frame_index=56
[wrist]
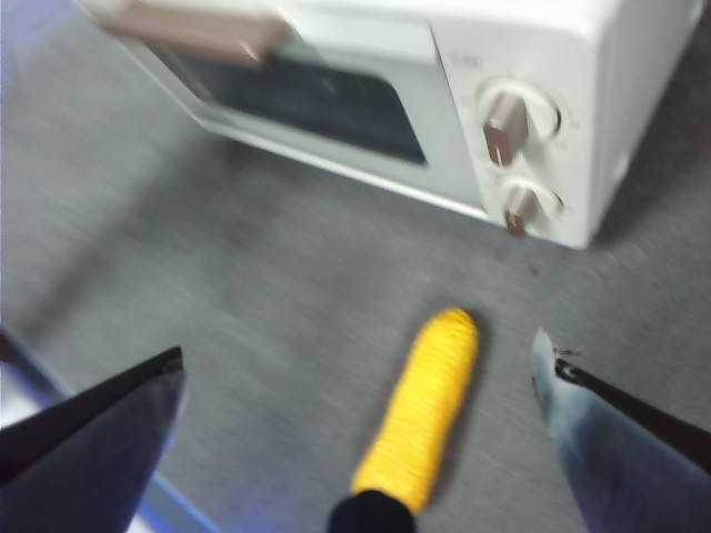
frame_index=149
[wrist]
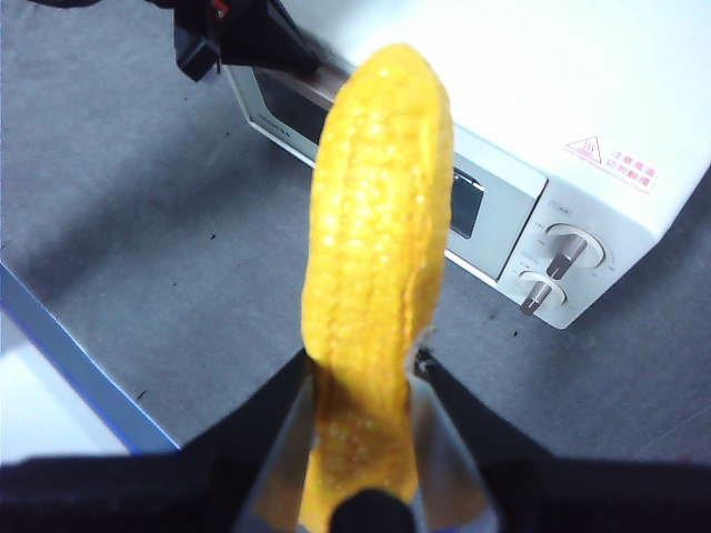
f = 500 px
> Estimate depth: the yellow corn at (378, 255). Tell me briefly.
Estimated at 4.2 inches.
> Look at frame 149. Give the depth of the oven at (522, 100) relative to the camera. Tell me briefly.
Close to 11.4 inches.
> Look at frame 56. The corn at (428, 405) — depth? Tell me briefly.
The corn at (428, 405) sits about 12.0 inches away.
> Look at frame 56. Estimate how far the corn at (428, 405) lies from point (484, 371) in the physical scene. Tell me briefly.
Approximately 1.8 inches.
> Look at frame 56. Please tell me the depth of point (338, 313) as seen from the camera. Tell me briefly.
Somewhere near 14.6 inches.
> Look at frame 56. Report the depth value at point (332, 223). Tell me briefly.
Maybe 15.8 inches.
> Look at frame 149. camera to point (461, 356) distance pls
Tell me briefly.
Depth: 17.2 inches.
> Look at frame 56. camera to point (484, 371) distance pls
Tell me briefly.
About 12.7 inches from the camera.
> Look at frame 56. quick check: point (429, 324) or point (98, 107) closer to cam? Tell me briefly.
Point (429, 324) is closest.
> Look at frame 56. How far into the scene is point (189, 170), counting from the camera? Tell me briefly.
18.9 inches, roughly.
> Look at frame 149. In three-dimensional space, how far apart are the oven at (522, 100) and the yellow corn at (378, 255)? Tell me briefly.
Somewhere around 8.7 inches.
